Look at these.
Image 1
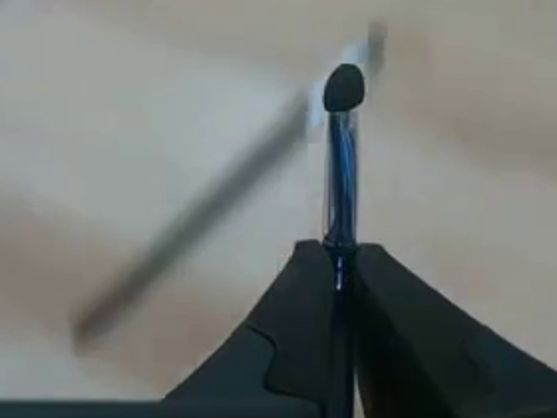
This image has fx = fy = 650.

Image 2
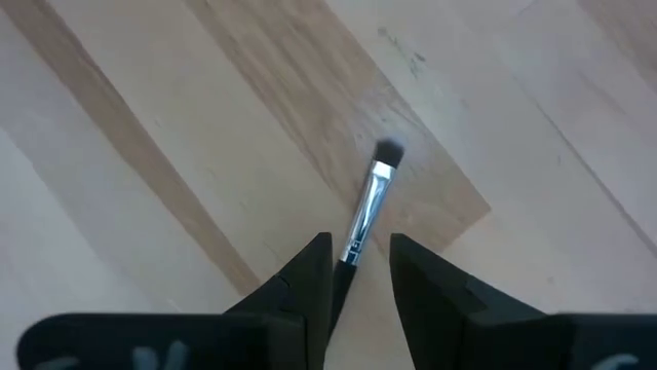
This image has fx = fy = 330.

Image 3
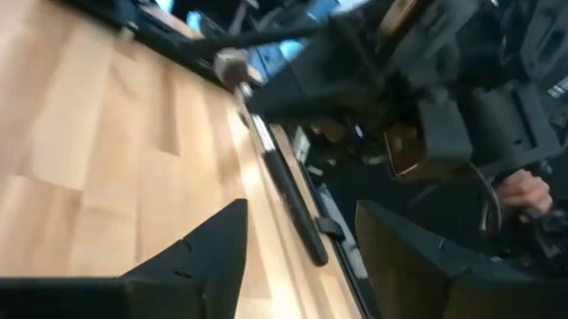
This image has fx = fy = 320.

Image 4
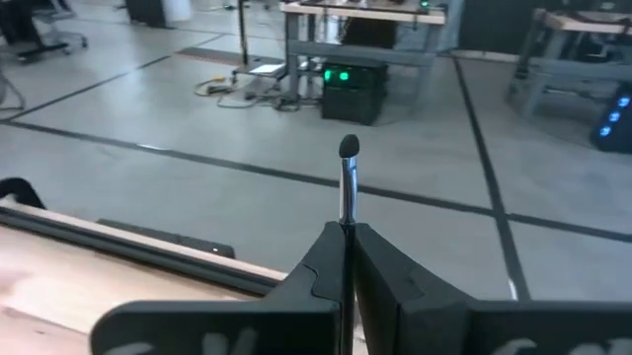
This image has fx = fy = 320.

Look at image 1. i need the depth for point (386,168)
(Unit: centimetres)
About 21.8 cm.
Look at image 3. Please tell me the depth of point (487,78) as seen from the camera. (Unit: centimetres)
About 23.7 cm.
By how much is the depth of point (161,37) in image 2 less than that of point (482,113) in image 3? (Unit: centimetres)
10.4 cm.
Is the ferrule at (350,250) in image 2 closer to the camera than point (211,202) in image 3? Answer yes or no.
Yes.
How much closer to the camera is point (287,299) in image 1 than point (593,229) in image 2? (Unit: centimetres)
4.9 cm.
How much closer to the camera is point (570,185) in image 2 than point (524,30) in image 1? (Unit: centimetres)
8.9 cm.
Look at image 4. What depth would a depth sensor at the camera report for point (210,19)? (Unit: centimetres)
About 538.0 cm.
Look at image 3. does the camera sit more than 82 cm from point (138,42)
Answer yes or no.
No.
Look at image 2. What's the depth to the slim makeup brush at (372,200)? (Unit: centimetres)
About 12.9 cm.
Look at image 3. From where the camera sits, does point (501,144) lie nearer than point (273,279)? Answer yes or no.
Yes.
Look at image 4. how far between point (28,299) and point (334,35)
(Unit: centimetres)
About 286.6 cm.
